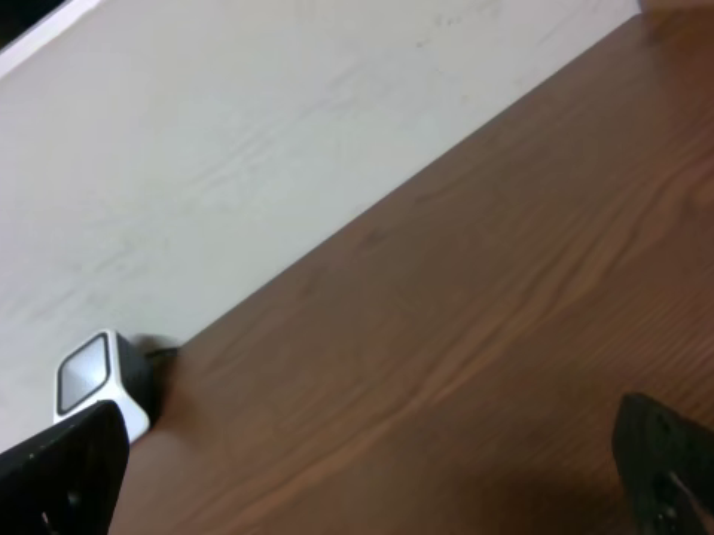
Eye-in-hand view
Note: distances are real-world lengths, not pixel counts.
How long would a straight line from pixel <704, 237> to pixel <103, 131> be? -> Approximately 55.2cm.
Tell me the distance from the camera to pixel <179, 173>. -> It's about 55.2cm away.
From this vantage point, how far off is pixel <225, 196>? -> 57.4cm.
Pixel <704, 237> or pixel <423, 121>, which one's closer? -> Pixel <704, 237> is the nearer one.
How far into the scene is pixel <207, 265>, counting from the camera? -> Pixel <207, 265> sits about 59.9cm away.
